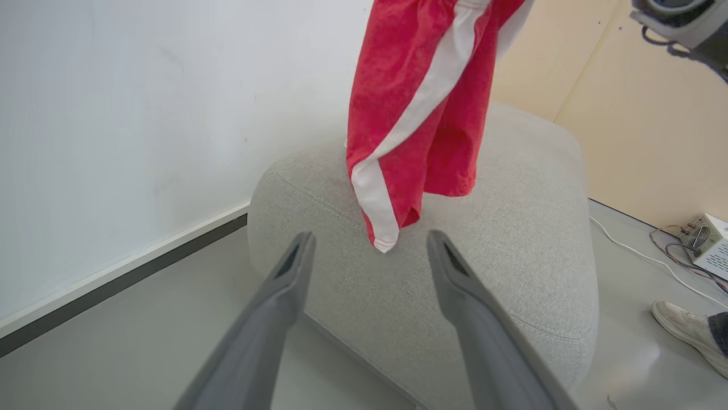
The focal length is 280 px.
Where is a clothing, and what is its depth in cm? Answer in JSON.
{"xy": [435, 40], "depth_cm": 21.6}
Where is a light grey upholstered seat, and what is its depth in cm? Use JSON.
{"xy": [516, 225], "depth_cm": 40.1}
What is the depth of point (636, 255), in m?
1.095
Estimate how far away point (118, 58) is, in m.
0.393
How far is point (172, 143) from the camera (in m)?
0.520
